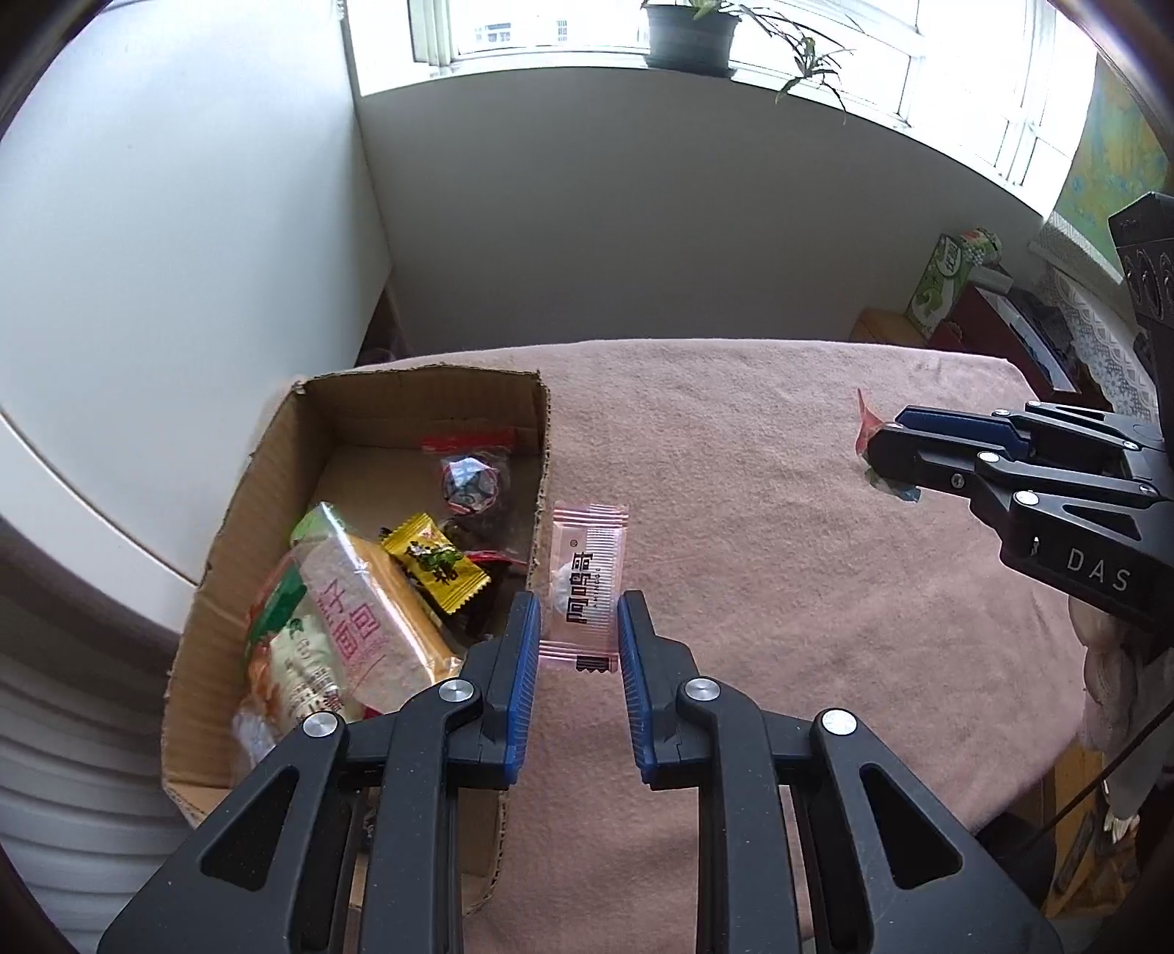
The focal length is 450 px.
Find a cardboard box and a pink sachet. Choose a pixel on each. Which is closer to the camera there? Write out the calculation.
Cardboard box: pixel (344, 435), depth ≈ 27.1 cm
Pink sachet: pixel (588, 534), depth ≈ 12.4 cm
Compare the depths: 12.4 < 27.1
Answer: pink sachet
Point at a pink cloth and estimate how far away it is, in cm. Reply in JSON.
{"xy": [808, 588], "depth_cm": 22.6}
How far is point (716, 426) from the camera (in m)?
0.290
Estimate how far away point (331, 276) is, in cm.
40.4
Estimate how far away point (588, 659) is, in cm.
11.1
